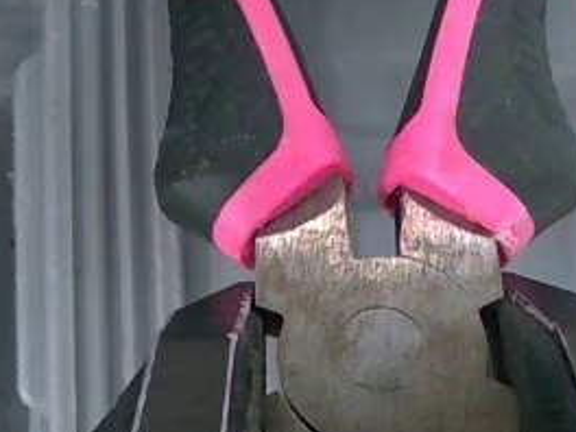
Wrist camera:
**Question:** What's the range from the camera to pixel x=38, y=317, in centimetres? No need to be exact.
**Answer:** It's 13 centimetres away.

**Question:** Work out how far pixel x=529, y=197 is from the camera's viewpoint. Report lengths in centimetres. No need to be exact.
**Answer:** 10 centimetres or so.

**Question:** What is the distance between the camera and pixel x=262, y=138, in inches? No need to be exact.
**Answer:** 4 inches.

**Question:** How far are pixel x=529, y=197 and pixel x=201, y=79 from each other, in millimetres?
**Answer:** Straight line: 39 millimetres.

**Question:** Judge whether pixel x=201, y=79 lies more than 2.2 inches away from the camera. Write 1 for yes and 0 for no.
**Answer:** 1

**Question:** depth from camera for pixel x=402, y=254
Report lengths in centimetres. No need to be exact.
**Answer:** Depth: 9 centimetres.

